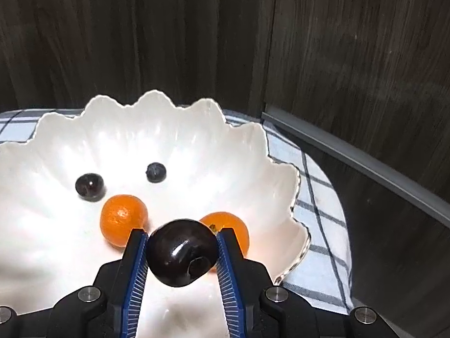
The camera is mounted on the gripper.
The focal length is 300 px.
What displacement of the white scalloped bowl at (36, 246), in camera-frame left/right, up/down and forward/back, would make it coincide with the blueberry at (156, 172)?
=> Right by 108 mm; up by 66 mm; forward by 59 mm
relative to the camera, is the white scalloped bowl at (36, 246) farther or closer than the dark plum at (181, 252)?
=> Farther
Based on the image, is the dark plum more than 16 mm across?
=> Yes
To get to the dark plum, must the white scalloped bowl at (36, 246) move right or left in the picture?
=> Right
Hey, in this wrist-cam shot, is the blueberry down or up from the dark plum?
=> Up
